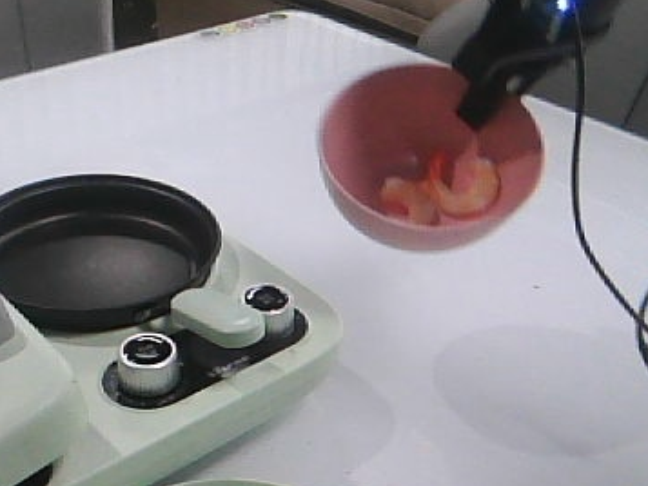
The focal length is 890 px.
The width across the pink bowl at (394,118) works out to 12.4 cm.
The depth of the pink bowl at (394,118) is 53.9 cm.
